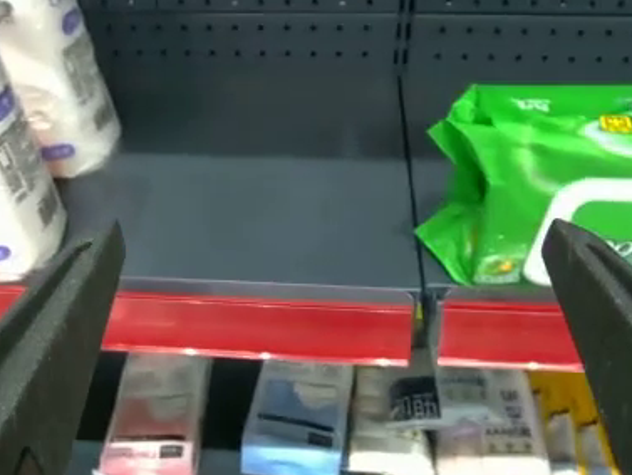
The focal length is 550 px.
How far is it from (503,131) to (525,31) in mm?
312

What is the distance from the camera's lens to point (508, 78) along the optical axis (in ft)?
1.749

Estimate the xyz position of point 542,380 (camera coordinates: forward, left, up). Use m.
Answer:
(0.727, -0.298, -0.189)

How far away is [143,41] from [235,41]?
9.1 centimetres

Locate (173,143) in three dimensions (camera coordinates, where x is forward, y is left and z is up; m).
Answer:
(0.446, 0.117, 0.077)

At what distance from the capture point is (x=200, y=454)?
2.279ft

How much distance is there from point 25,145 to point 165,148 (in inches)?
5.55

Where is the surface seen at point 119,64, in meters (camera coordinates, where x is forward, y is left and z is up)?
(0.537, 0.195, 0.171)

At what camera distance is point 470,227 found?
0.315 metres

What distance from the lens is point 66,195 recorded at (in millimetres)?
397

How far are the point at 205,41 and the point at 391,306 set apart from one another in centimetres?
33.5

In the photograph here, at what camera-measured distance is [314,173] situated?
415 mm

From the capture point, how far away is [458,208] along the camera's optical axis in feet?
1.064

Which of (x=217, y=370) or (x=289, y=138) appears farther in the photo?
(x=217, y=370)

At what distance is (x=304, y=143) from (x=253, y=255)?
13.4 cm

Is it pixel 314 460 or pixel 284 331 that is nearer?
pixel 284 331

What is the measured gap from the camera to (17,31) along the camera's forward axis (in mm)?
334

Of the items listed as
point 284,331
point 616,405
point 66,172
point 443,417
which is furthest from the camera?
point 443,417

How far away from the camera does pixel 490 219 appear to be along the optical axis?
0.276 meters

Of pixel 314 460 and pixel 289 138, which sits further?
pixel 314 460

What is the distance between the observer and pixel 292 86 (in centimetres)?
51.2

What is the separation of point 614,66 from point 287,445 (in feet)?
1.760

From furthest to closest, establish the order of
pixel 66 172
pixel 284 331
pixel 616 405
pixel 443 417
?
pixel 443 417 → pixel 66 172 → pixel 284 331 → pixel 616 405
